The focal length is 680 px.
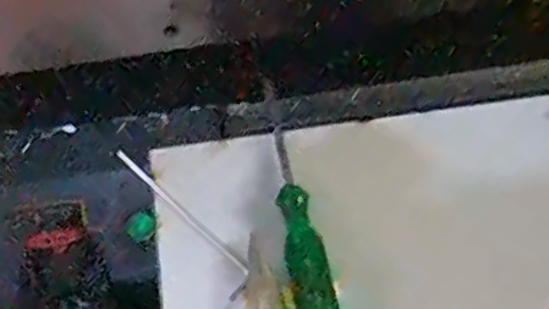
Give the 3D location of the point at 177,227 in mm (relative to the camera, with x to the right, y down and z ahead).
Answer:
(-61, 46, 421)

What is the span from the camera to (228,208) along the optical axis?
0.426 m

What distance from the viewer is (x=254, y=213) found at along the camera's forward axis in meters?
0.421

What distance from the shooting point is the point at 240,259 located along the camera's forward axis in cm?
40.8

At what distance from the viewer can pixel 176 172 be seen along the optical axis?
17.28 inches

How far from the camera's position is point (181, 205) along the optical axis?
42.9 cm

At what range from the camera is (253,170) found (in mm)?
438

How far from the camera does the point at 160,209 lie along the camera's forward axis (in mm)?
430

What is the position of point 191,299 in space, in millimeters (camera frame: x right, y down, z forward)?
(-50, 87, 397)

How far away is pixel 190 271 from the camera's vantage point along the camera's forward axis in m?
0.406

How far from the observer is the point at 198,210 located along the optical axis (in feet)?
1.400

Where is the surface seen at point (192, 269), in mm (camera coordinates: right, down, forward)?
(-50, 70, 407)
